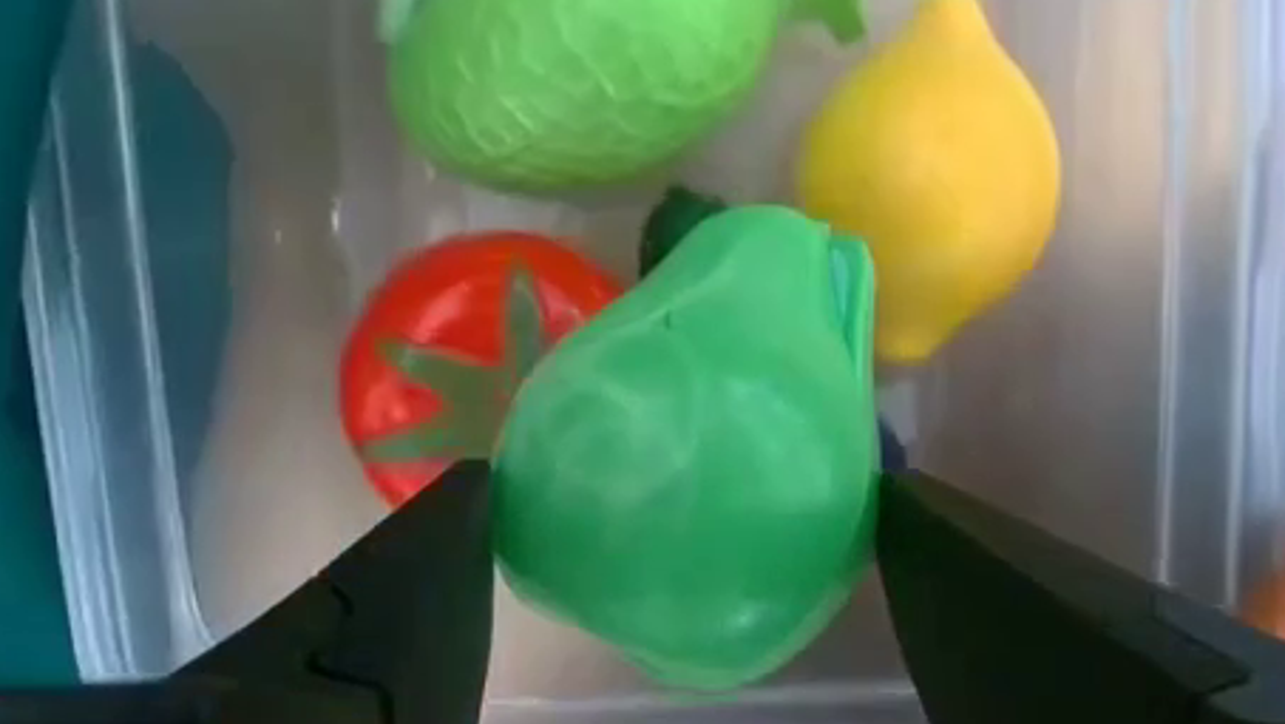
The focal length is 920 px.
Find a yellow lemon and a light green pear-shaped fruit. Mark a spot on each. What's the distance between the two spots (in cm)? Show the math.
Yellow lemon: at (934, 171), depth ~ 14.2 cm
Light green pear-shaped fruit: at (687, 441), depth ~ 10.0 cm
Difference across the image ~ 5.7 cm
Depth difference = 14.2 - 10.0 = 4.2 cm
Total distance = sqrt(difference across the image**2 + depth difference**2) = sqrt(5.7**2 + 4.2**2) = 7.1 cm
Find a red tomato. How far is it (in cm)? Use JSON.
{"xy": [438, 373], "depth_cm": 15.1}
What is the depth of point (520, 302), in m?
0.151
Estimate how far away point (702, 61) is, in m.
0.141
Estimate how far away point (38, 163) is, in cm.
11.9
